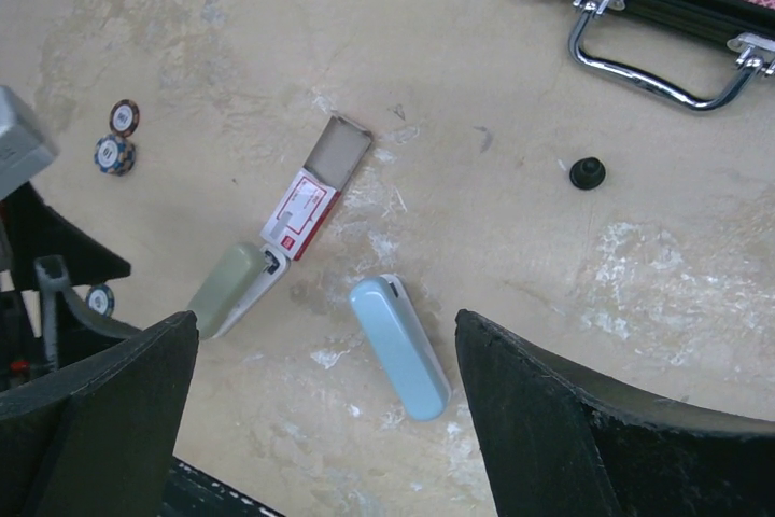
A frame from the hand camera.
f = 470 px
Q1. Length of the blue stapler (cm)? Number only.
A1. 10.4

Q2. How wide do my fingers need to spread to hold the blue stapler (cm)? Number only.
A2. 3.7

